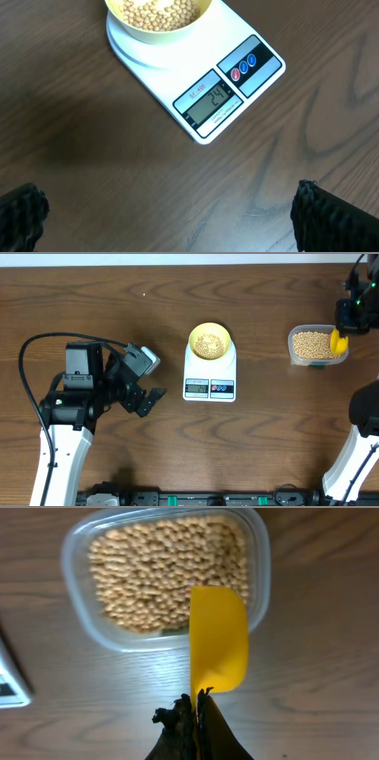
Going by the picture from the wrist, should the gripper shift up or shift down to point at the bowl at <153, 35>?
Answer:
Up.
Where's the scale at <233, 83> relative to the claw, left or right?
Answer:
Right.
Along the line the hand is pointing, how far ahead of the fingertips does the scale at <233, 83> lie? Round it.
Answer:
0.22 metres.
Is the bowl at <153, 35> to the gripper's left or to its right?
Answer:
Left.
how much further does the gripper need to advance to be level with the bowl at <153, 35>
Round it.
Answer:
0.20 metres.
